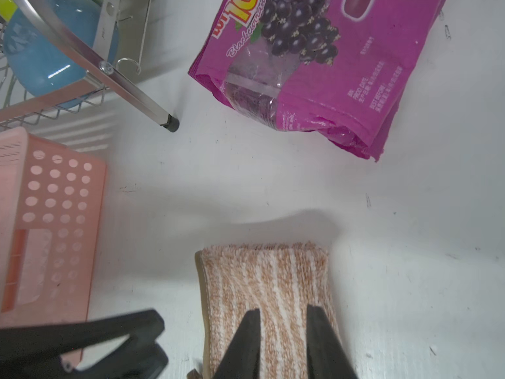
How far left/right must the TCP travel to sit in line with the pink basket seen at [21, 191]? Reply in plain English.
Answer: It's 9.0 inches to the left.
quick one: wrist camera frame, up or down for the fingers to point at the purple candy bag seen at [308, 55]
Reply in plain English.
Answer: Up, toward the purple candy bag seen at [308, 55].
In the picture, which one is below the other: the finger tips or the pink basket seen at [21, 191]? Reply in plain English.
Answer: The finger tips appear below the pink basket seen at [21, 191] in the picture.
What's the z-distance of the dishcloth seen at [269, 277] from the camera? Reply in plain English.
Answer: Close to 7.5 inches.
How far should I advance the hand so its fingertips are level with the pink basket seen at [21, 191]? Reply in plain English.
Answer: Something like 4.6 inches.
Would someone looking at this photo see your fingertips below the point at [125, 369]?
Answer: No.
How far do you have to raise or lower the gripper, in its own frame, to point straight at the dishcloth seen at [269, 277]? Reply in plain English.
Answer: The gripper should go 2.4 inches down.
